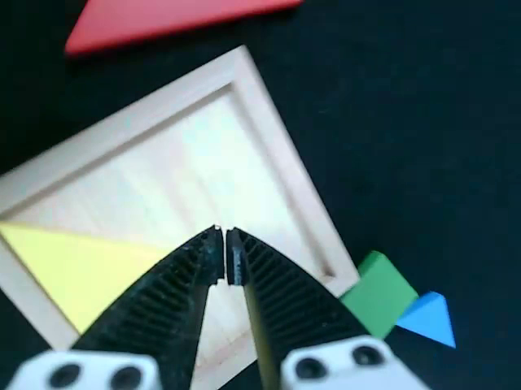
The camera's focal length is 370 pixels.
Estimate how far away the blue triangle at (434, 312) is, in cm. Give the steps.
True size: about 2.5 cm
Endpoints: (425, 336), (441, 295)
Size in the image = sqrt((441 - 425)^2 + (336 - 295)^2) = 44 px
Depth = focal length * true size / size in the image = 370 * 2.5 / 44 = 21.0 cm
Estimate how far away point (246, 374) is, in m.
0.178
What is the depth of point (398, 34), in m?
0.192
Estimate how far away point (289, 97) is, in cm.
17.4
